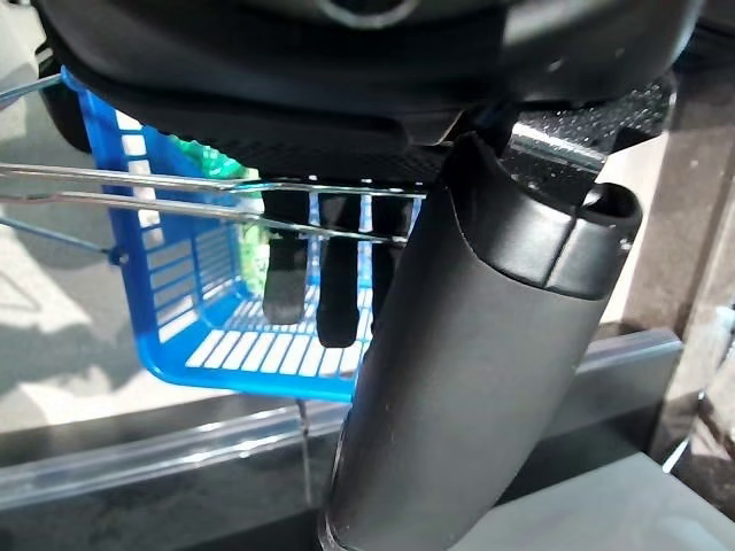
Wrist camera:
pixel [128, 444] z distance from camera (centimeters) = 50.0
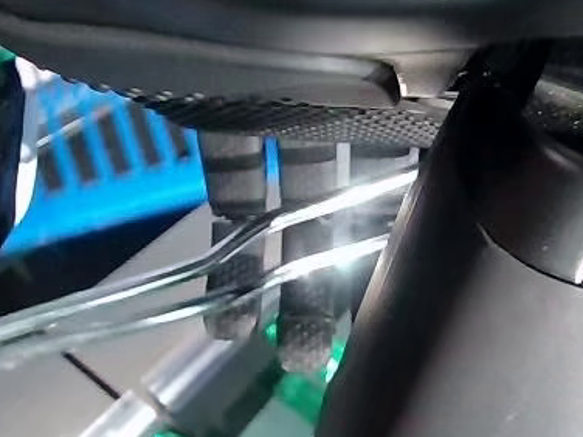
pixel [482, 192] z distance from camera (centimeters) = 6.7
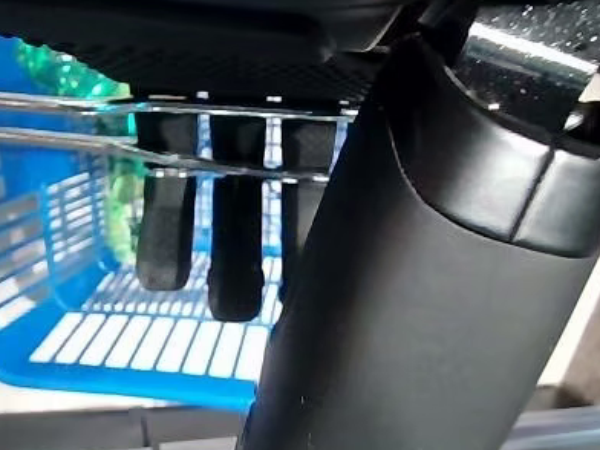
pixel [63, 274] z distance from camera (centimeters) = 44.1
